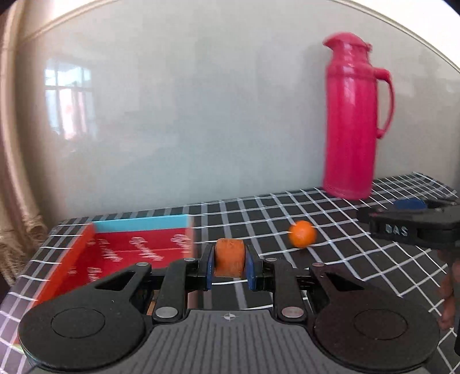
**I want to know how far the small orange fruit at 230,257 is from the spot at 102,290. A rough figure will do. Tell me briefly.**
Roughly 3 inches.

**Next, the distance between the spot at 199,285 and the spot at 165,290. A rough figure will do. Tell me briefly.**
Somewhere around 1 inch.

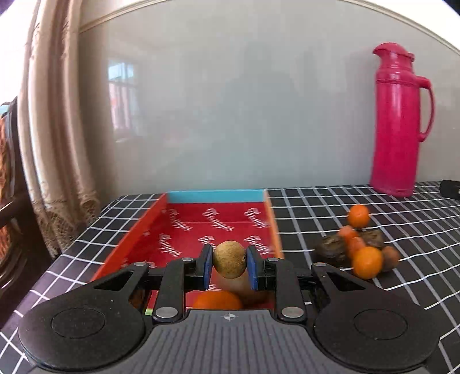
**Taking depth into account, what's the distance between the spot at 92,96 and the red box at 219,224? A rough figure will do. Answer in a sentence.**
They're about 21 inches apart.

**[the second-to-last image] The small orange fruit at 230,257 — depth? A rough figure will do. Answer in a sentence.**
Its depth is about 5 inches.

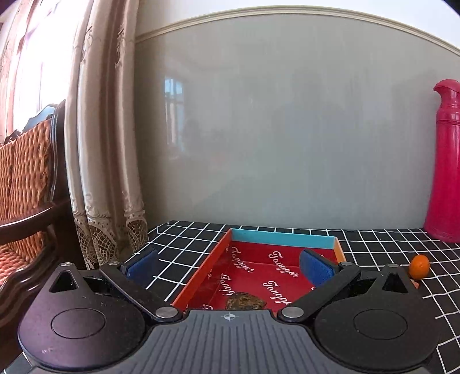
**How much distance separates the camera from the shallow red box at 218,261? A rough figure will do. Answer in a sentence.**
Its depth is about 12 inches.

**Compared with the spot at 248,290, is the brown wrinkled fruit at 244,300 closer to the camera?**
Yep.

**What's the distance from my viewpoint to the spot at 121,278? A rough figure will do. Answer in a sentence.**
The camera is 3 inches from the spot at 121,278.

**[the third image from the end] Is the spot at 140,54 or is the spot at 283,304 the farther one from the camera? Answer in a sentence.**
The spot at 140,54 lies farther out.

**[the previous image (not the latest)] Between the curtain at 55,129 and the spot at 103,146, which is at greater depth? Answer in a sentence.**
The spot at 103,146 is farther.

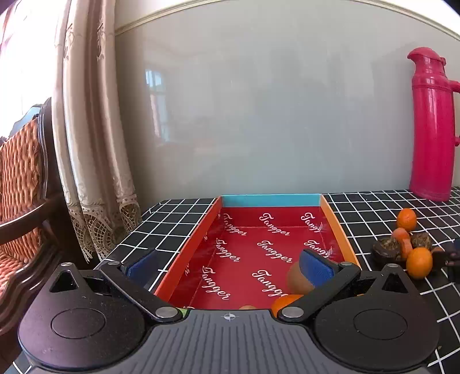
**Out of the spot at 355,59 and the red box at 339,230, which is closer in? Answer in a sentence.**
It's the red box at 339,230.

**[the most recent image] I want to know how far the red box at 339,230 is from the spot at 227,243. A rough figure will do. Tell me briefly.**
Roughly 7 inches in a straight line.

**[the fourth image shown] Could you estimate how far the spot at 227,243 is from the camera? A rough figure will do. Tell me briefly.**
About 13 inches.

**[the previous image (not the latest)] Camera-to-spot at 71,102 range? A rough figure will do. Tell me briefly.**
Maybe 16 inches.

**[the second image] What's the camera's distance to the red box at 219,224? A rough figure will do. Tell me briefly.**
14 inches.

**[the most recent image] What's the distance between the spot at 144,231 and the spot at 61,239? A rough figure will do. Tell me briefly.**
About 15 inches apart.

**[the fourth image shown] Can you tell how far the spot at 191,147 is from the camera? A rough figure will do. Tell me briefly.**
Looks like 22 inches.

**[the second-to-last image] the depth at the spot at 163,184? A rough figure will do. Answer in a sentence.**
The spot at 163,184 sits about 23 inches away.

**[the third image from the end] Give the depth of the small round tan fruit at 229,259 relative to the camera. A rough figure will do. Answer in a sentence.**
I'd estimate 5 inches.

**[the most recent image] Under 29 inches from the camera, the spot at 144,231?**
Yep.

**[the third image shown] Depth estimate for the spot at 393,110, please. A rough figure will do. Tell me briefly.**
Roughly 15 inches from the viewpoint.

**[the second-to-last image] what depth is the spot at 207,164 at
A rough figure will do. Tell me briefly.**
21 inches or so.

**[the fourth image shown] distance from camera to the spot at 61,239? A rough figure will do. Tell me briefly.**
About 20 inches.

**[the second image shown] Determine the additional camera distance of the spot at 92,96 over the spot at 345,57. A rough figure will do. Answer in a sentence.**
I'd say 3 inches.

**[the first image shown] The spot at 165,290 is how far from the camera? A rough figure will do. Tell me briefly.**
Estimated at 3 inches.

